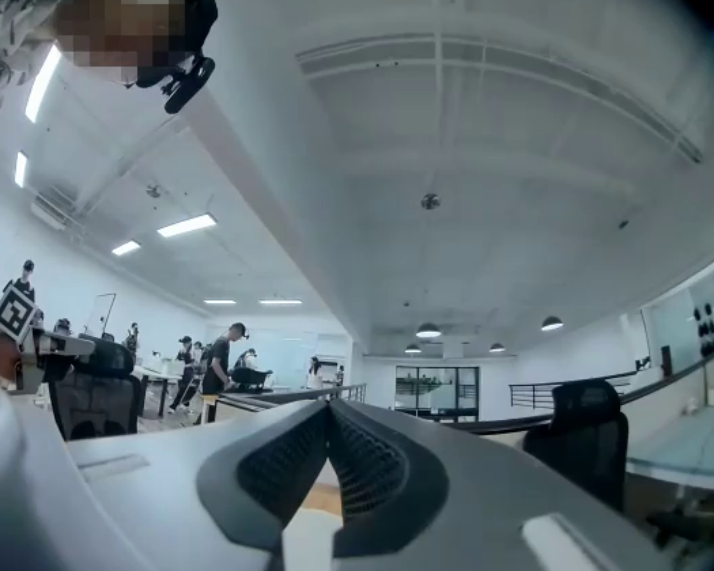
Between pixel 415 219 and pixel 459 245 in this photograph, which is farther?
pixel 459 245

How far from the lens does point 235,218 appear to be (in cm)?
311.5

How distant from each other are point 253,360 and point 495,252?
5.580 m

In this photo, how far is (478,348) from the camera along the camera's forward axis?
18.904 ft

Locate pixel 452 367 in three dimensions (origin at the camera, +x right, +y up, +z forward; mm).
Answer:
(3042, -2522, 6000)

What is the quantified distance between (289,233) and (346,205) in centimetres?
159.0

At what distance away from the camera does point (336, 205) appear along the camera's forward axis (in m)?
2.508

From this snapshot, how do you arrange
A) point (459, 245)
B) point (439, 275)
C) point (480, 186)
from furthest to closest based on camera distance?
point (439, 275) > point (459, 245) > point (480, 186)

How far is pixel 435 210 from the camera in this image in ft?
9.366

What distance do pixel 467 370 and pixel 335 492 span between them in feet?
22.059

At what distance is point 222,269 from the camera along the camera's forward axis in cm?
456.2

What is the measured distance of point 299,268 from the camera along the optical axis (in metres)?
1.986

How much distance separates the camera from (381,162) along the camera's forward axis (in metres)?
2.283

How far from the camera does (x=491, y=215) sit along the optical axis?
2.823 m

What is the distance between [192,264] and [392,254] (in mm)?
4813

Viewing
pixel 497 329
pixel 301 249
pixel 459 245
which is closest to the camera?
pixel 301 249

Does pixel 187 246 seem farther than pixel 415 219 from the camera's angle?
Yes

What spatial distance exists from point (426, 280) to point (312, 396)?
336.2 cm

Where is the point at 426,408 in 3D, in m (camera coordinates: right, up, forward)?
(2.187, -3.664, 5.564)

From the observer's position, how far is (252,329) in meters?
5.312

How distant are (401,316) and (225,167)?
5.452 meters

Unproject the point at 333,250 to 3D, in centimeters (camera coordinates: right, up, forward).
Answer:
(-26.7, 41.1, 241.0)

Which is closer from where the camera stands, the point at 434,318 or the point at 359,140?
the point at 359,140
